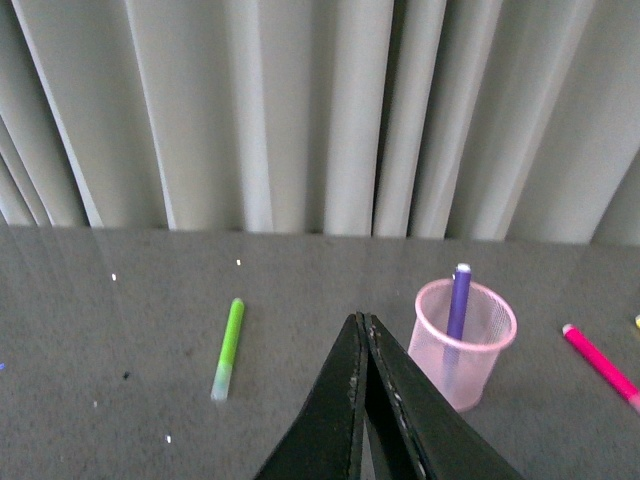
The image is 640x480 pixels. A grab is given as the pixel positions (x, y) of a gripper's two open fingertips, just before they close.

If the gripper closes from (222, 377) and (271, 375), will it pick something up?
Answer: No

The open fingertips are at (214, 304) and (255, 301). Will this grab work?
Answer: No

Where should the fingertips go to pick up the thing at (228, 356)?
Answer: [[215, 344], [247, 345]]

